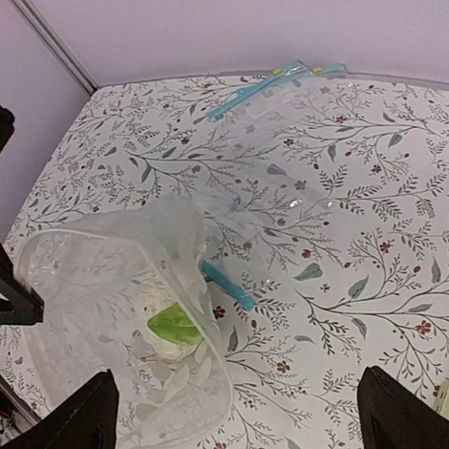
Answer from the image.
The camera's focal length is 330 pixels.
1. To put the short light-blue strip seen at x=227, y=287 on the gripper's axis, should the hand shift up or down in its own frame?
down
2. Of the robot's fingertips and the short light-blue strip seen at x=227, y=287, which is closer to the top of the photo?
the short light-blue strip seen at x=227, y=287
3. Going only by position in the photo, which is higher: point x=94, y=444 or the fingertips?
the fingertips
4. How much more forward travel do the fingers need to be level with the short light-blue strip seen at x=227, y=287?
about 27.0 centimeters
